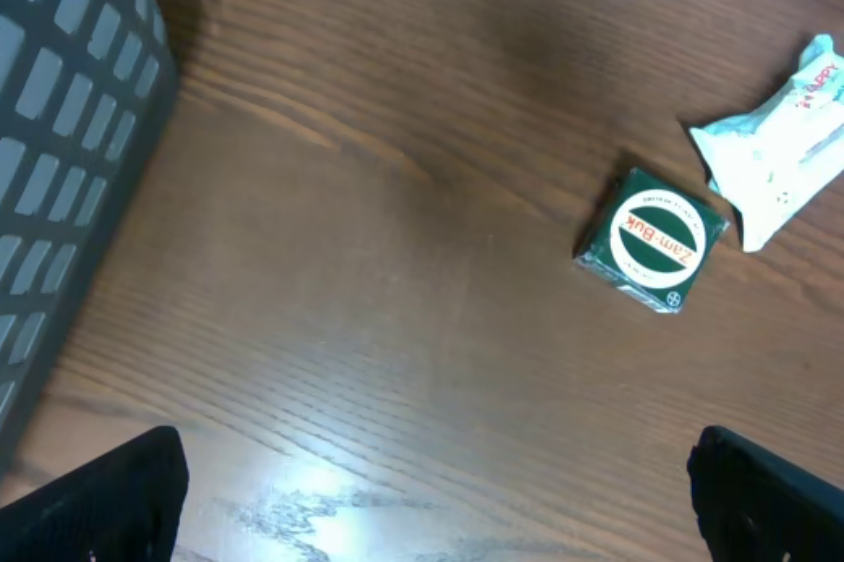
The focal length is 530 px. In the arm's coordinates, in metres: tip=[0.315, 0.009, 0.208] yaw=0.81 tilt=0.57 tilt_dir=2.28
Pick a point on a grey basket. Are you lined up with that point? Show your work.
Grey basket: at (46, 76)
Where the gripper would land: (408, 368)
Offset right in the image ~ -0.139 m
Offset up in the image ~ 0.117 m
Image right, in the arm's axes = (cos(yaw), sin(yaw)) = (cos(0.81), sin(0.81)) = (0.689, 0.724)
Image up, in the arm's axes = (-sin(yaw), cos(yaw)) = (-0.724, 0.689)
Move = offset right * image right + offset up * image up = -0.139 * (0.689, 0.724) + 0.117 * (-0.724, 0.689) = (-0.180, -0.020) m
Goal = tip + move = (0.315, 0.009) + (-0.180, -0.020) = (0.135, -0.011) m
Length of the move = sqrt((-0.180)**2 + (-0.020)**2) = 0.181 m
Lined up (within 0.02 m)? 0.181 >= 0.02, so no
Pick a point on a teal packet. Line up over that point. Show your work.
Teal packet: at (650, 243)
Where the gripper would land: (408, 368)
Offset right in the image ~ 0.135 m
Offset up in the image ~ 0.071 m
Image right, in the arm's axes = (cos(yaw), sin(yaw)) = (cos(0.81), sin(0.81)) = (0.689, 0.724)
Image up, in the arm's axes = (-sin(yaw), cos(yaw)) = (-0.724, 0.689)
Move = offset right * image right + offset up * image up = 0.135 * (0.689, 0.724) + 0.071 * (-0.724, 0.689) = (0.042, 0.147) m
Goal = tip + move = (0.315, 0.009) + (0.042, 0.147) = (0.357, 0.156) m
Length of the move = sqrt(0.042**2 + 0.147**2) = 0.153 m
Lined up already (within 0.02 m)? 0.153 >= 0.02, so no
